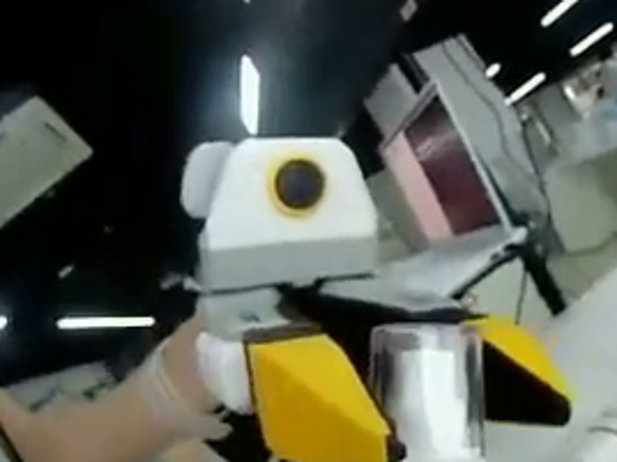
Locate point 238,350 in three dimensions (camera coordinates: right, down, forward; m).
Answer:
(-0.021, 0.034, 0.139)

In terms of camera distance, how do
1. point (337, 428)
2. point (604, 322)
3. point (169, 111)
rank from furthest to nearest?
1. point (169, 111)
2. point (604, 322)
3. point (337, 428)

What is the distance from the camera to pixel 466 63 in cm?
469.6

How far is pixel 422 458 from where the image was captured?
0.091m

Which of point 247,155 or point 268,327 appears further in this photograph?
point 247,155

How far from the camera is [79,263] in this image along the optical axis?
4.687m

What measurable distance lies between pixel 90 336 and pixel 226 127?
252.9cm

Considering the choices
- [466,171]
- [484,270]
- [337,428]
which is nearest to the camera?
[337,428]

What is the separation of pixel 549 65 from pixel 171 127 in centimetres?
385.3

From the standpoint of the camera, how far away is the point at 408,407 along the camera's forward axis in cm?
9.6

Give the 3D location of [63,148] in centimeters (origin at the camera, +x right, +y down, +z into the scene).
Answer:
(-153.2, -55.0, 272.2)

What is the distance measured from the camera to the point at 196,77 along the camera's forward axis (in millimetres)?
3263

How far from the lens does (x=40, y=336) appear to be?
4661 millimetres

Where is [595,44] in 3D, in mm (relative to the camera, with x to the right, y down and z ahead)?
(2854, -2128, 4274)

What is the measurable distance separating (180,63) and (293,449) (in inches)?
128.43

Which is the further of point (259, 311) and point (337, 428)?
point (259, 311)

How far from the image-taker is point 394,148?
885 millimetres

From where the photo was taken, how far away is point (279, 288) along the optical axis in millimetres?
203

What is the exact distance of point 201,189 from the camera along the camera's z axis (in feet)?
0.736

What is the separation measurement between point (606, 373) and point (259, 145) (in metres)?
0.387

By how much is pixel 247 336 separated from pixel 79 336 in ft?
17.141

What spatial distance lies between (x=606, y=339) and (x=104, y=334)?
496.6cm

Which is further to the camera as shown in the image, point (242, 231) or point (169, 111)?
point (169, 111)
